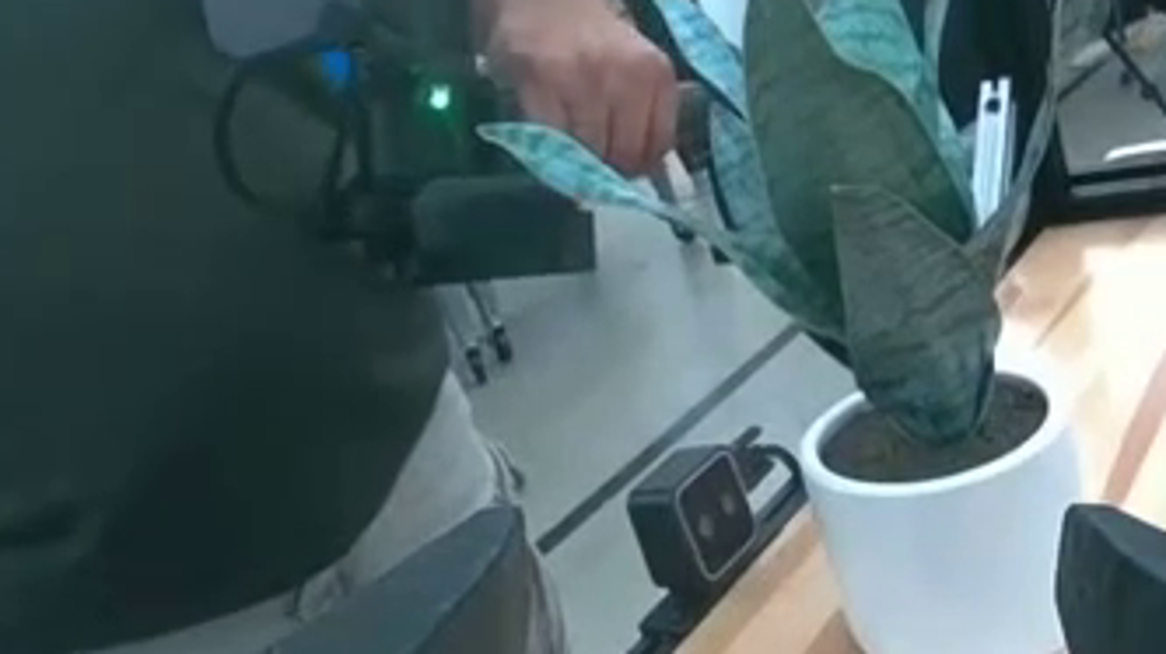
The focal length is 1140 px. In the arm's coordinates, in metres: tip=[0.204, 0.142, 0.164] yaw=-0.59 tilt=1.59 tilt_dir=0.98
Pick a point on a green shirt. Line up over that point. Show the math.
Green shirt: at (75, 393)
Spot straight below the gripper: below the image
Offset right in the image ≈ -0.263 m
Offset up in the image ≈ 0.301 m
Image right, in the arm's axes = (cos(yaw), sin(yaw)) = (cos(-0.59), sin(-0.59)) = (0.831, -0.556)
Image up, in the arm's axes = (-sin(yaw), cos(yaw)) = (0.556, 0.831)
Move = offset right × image right + offset up × image up = -0.263 × (0.831, -0.556) + 0.301 × (0.556, 0.831) = (-0.051, 0.396) m
Goal = tip + move = (0.204, 0.142) + (-0.051, 0.396) = (0.153, 0.538) m
Distance to move = √((-0.051)² + 0.396²) = 0.399 m
Lined up to begin with (within 0.02 m)? 0.399 ≥ 0.02, so no
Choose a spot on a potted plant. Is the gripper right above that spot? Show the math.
Potted plant: at (863, 229)
Spot straight below the gripper: below the image
Offset right in the image ≈ 0.031 m
Offset up in the image ≈ 0.214 m
Image right, in the arm's axes = (cos(yaw), sin(yaw)) = (cos(-0.59), sin(-0.59)) = (0.831, -0.556)
Image up, in the arm's axes = (-sin(yaw), cos(yaw)) = (0.556, 0.831)
Move = offset right × image right + offset up × image up = 0.031 × (0.831, -0.556) + 0.214 × (0.556, 0.831) = (0.145, 0.161) m
Goal = tip + move = (0.204, 0.142) + (0.145, 0.161) = (0.349, 0.303) m
Distance to move = √(0.145² + 0.161²) = 0.217 m
Lined up (within 0.02 m)? 0.217 ≥ 0.02, so no
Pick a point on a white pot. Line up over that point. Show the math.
White pot: at (940, 543)
Spot straight below the gripper: below the image
Offset right in the image ≈ 0.034 m
Offset up in the image ≈ 0.223 m
Image right, in the arm's axes = (cos(yaw), sin(yaw)) = (cos(-0.59), sin(-0.59)) = (0.831, -0.556)
Image up, in the arm's axes = (-sin(yaw), cos(yaw)) = (0.556, 0.831)
Move = offset right × image right + offset up × image up = 0.034 × (0.831, -0.556) + 0.223 × (0.556, 0.831) = (0.152, 0.166) m
Goal = tip + move = (0.204, 0.142) + (0.152, 0.166) = (0.356, 0.308) m
Distance to move = √(0.152² + 0.166²) = 0.225 m
Lined up to begin with (within 0.02 m)? 0.225 ≥ 0.02, so no
